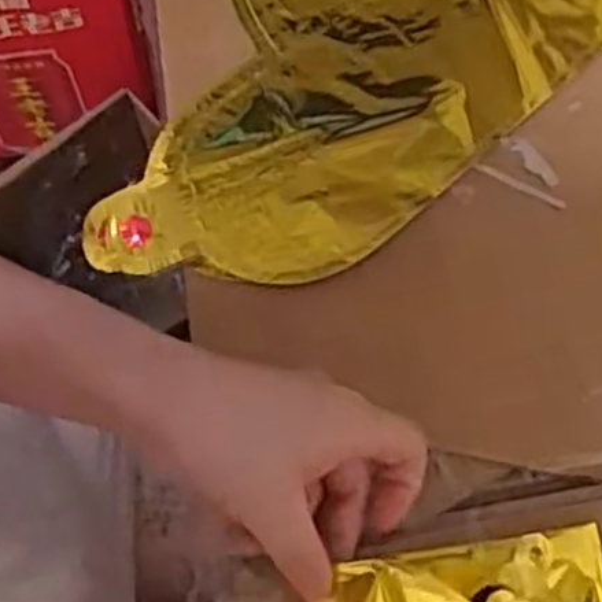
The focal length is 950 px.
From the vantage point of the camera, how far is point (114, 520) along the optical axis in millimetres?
530

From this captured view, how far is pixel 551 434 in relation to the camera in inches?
16.34

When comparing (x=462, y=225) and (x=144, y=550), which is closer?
(x=462, y=225)

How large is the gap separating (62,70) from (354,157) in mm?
773

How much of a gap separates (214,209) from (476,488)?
0.170 metres

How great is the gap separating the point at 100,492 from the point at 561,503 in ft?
0.828

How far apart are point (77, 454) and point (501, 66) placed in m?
0.308

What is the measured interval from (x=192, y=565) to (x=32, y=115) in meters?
0.850

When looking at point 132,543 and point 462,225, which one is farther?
point 132,543

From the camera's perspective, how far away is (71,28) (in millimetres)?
1060

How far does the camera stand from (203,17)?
1.571 feet

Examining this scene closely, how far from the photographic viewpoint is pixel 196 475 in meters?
0.355

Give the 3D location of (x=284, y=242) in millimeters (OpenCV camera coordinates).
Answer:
(-8, -28, 438)

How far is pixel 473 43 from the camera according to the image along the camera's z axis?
1.549 feet

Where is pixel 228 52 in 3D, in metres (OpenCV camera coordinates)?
(-0.037, -0.127, 0.475)

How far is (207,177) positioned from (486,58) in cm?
15.3

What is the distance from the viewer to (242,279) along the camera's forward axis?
43.6 centimetres

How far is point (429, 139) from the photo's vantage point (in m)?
0.452

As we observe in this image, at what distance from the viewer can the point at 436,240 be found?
43.8 centimetres

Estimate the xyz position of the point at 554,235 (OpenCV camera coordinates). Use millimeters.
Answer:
(117, -31, 440)
